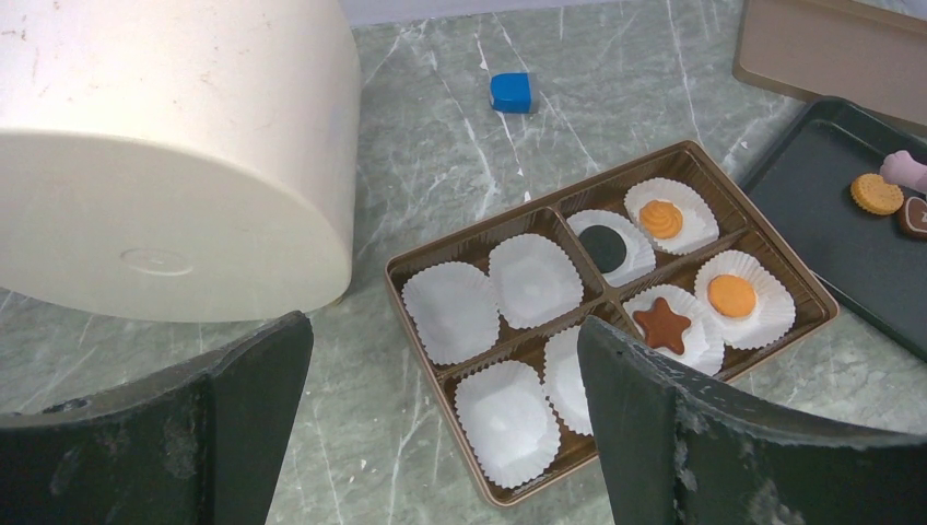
Question: How far do the fingertips need to slide left or right to match up with the orange round cookie at pixel x=731, y=294?
Answer: Right 250 mm.

Question: Should you shift left or right to be lined up with the brown star?
Answer: Right.

Question: Please find the distance between the small blue cube and the gripper's fingertips.
Answer: Approximately 421 mm.

Question: What advance is still needed to bring the fingertips level with the brown star?
Answer: Approximately 138 mm.

Question: How much farther forward along the gripper's axis is the orange round cookie at pixel x=731, y=294 than the fingertips?
Answer: Approximately 171 mm.

